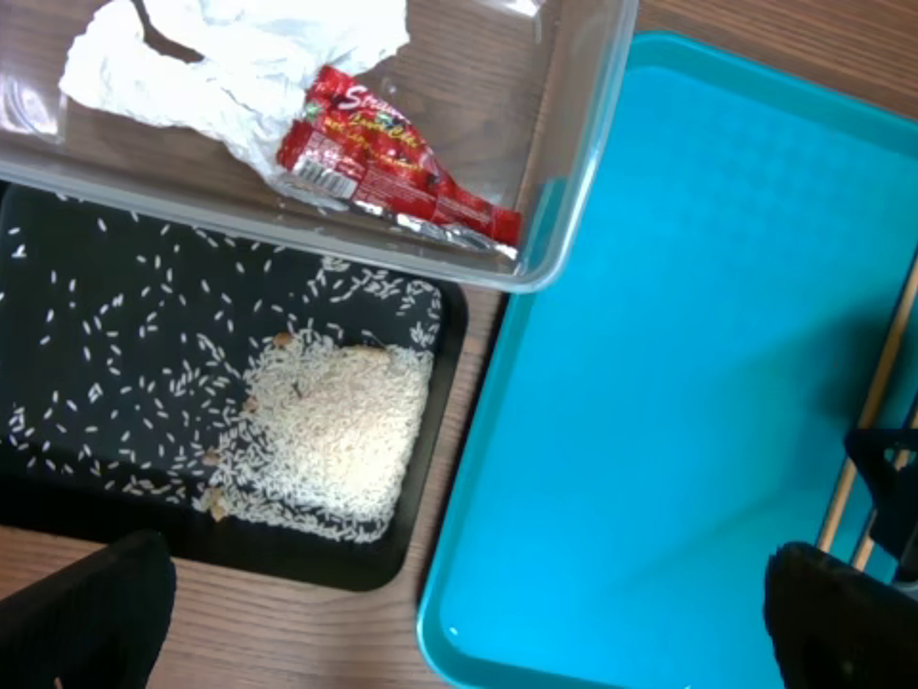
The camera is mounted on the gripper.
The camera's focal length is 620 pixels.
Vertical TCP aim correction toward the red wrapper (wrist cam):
up
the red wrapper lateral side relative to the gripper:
left
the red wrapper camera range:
32 centimetres
